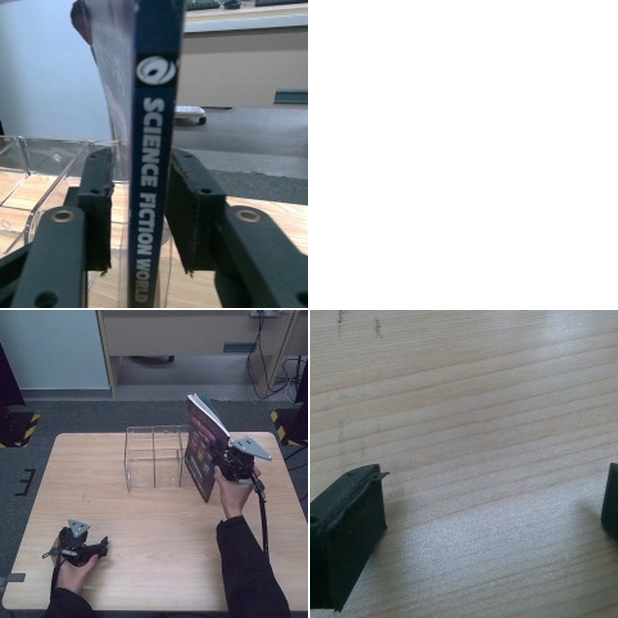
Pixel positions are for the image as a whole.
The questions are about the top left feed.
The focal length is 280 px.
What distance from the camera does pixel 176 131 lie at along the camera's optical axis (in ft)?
6.176

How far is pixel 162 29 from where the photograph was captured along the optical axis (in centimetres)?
4.6

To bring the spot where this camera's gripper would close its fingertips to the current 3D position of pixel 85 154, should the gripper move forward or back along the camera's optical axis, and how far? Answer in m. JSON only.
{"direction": "forward", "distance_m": 0.142}

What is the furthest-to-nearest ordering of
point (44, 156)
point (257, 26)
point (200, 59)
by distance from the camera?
point (200, 59) > point (257, 26) > point (44, 156)

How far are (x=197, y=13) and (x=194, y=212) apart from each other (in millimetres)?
1443

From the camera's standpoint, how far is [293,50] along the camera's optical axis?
1.205 meters

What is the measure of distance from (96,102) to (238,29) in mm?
778

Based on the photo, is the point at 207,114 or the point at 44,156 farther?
the point at 207,114

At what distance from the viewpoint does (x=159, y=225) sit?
6.7cm

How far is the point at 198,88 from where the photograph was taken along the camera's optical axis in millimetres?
1393

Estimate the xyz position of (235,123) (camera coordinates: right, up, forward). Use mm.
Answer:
(529, 200, 1936)

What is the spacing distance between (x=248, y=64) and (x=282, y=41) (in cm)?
14.9

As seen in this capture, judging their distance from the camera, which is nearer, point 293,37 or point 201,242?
point 201,242

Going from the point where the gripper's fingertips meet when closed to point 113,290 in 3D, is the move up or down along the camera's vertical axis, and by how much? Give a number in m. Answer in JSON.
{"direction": "down", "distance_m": 0.132}

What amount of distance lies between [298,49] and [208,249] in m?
1.324

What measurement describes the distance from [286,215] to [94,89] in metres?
1.312

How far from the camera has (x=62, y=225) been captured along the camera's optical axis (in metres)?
0.066

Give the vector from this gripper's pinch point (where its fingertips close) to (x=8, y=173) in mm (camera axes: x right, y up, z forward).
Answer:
(-156, -16, 181)

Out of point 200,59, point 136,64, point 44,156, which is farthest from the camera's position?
point 200,59

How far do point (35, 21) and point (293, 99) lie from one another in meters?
1.296

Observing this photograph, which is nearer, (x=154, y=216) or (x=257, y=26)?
(x=154, y=216)

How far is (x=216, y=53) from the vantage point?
1.284 metres

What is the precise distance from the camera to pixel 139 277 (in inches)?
2.92

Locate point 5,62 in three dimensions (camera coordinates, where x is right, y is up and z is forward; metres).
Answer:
(-0.857, 0.534, 1.509)

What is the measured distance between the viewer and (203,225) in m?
0.078

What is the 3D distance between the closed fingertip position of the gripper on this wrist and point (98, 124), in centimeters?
154.6

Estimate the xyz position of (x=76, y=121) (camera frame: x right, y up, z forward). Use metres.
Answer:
(-0.466, 0.196, 1.625)
